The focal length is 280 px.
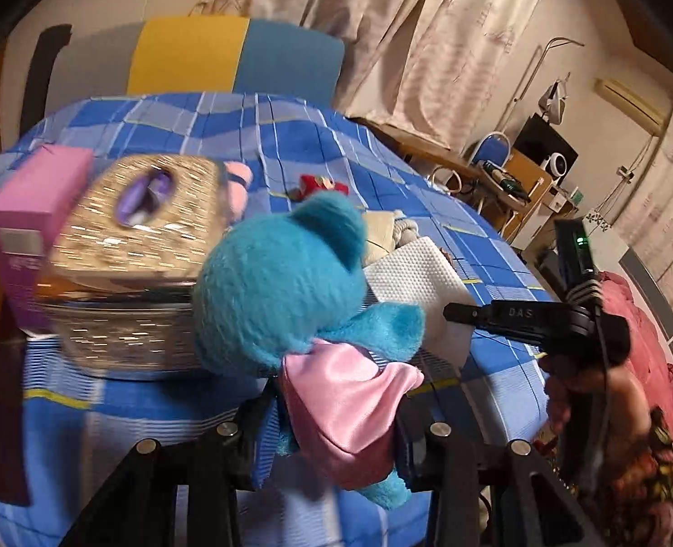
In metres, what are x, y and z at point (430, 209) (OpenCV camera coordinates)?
(0.201, -0.141, 0.568)

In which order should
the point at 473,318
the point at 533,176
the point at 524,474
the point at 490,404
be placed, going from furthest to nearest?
the point at 533,176 → the point at 490,404 → the point at 473,318 → the point at 524,474

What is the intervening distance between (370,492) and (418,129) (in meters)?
1.472

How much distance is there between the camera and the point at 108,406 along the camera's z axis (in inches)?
5.05

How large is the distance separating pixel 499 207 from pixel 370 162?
1646 millimetres

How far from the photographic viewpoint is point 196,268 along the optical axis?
12.7 centimetres

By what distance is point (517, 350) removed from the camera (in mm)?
329

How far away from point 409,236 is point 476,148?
176.6cm

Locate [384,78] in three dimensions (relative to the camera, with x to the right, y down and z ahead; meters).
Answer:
(0.220, -0.905, 1.043)

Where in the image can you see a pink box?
(36,202)

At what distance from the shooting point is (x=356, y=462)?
0.242ft

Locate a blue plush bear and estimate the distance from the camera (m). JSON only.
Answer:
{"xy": [285, 283], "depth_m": 0.097}

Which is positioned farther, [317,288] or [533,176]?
[533,176]

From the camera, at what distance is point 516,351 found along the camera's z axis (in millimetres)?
325

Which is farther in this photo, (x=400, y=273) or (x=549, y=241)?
(x=549, y=241)

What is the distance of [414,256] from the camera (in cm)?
28.1

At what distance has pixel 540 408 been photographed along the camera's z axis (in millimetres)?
269

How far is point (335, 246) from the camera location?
0.349 feet

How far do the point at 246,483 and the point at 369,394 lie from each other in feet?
0.167

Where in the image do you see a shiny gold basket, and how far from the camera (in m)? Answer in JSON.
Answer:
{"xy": [131, 257], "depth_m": 0.112}
